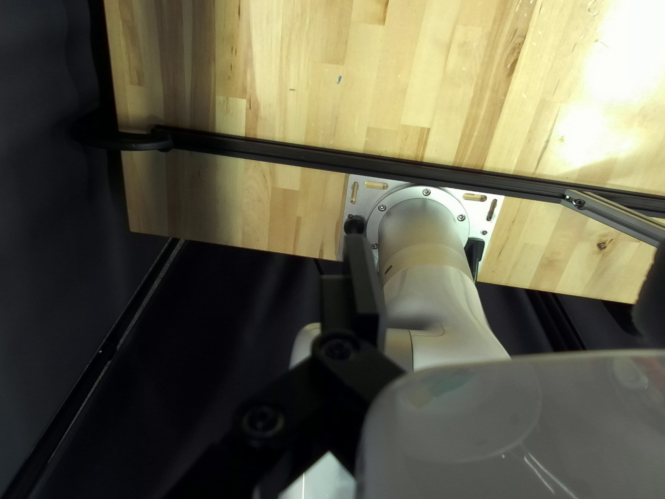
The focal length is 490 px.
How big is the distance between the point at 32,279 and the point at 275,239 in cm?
30.2

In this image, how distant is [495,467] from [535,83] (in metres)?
0.55

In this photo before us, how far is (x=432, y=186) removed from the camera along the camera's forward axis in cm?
58.0

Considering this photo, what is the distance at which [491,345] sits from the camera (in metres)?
0.37

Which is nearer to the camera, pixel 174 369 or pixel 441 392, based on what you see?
pixel 441 392

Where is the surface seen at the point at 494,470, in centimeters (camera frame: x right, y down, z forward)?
(2.0, 2.8, 6.3)

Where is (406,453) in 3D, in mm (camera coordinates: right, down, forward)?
(10, 27, 66)

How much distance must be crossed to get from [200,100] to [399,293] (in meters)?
0.32

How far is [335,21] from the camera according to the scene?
1.670 ft

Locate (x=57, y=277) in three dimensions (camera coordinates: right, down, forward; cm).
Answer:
(-36.0, 3.7, 62.1)

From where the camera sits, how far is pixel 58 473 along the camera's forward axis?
2.075ft

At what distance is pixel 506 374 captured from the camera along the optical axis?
7.7cm

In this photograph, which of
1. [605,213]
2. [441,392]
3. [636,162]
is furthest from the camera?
[636,162]

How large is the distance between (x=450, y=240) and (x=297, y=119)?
0.730ft

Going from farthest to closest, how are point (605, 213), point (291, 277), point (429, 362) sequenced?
point (291, 277) > point (605, 213) > point (429, 362)

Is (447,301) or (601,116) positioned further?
(601,116)

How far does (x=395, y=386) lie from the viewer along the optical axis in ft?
0.26

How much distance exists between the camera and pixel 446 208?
57.7 cm

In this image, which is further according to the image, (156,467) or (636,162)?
(156,467)

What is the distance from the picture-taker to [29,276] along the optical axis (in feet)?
1.86

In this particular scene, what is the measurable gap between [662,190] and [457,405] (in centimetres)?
63.6

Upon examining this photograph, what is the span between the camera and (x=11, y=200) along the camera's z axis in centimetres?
52.1

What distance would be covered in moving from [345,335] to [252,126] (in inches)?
19.91
